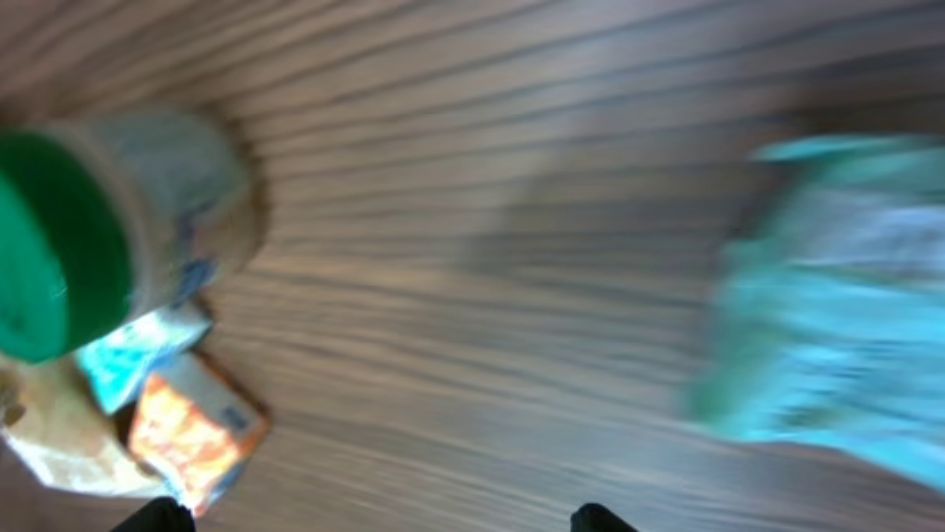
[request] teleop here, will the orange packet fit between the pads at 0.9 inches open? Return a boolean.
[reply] false
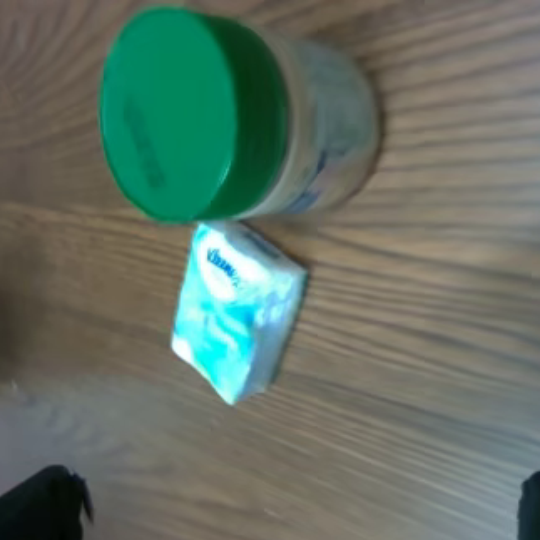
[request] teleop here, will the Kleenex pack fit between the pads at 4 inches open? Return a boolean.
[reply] true
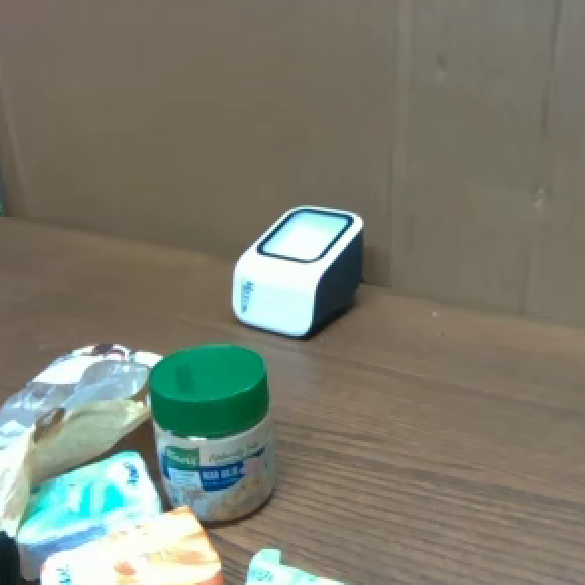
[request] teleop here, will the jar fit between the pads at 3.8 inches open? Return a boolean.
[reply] true
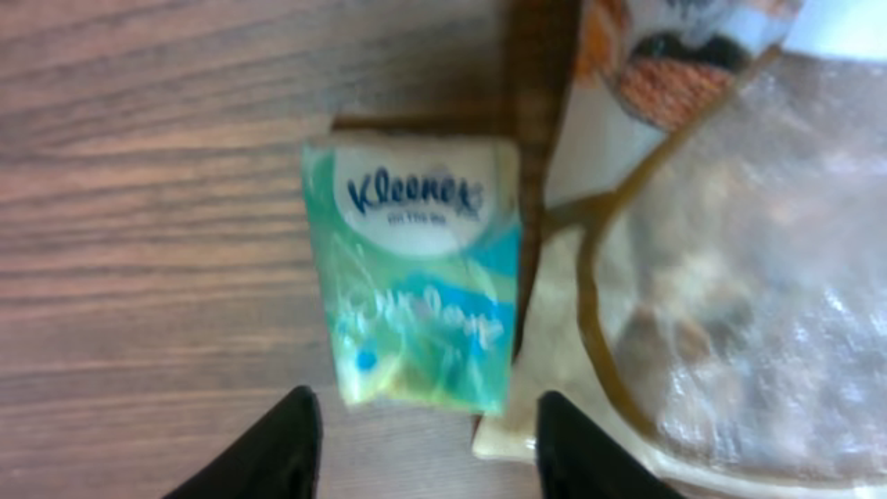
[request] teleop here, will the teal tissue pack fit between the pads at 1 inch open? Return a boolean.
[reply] false
